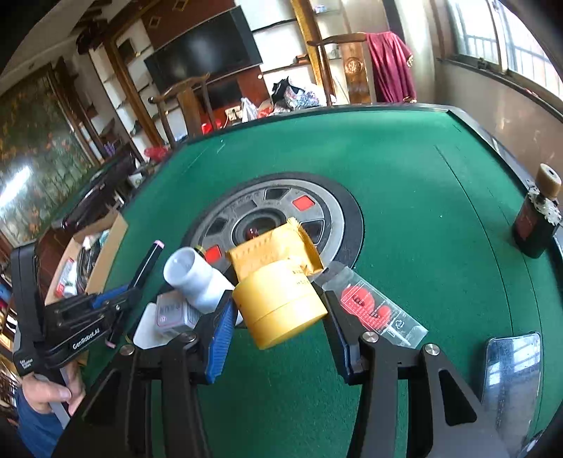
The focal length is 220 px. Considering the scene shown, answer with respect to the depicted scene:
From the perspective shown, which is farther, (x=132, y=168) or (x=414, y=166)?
(x=132, y=168)

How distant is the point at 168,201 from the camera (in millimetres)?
386

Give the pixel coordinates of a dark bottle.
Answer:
(535, 226)

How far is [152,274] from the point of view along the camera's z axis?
257mm

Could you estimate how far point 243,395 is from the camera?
0.443 feet

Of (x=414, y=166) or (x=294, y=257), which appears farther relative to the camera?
(x=414, y=166)

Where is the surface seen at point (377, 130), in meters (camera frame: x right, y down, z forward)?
(0.190, -0.211, 0.350)

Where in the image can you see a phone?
(514,373)

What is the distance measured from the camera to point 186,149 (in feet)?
2.002

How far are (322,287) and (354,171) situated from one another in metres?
0.181

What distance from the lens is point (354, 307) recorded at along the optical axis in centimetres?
14.9

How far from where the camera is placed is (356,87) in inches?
33.98

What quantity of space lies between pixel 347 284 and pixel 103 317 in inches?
8.68

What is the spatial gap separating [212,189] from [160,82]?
2.424 metres

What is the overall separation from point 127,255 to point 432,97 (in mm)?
2099

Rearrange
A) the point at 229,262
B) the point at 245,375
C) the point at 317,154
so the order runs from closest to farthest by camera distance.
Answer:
the point at 245,375, the point at 229,262, the point at 317,154

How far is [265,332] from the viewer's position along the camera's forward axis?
0.310 feet

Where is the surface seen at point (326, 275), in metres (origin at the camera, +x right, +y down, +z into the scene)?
(0.041, 0.031, 0.186)

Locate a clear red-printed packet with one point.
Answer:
(377, 310)

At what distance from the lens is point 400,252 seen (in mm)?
181

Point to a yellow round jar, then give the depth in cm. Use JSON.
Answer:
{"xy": [282, 307], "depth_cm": 9.7}
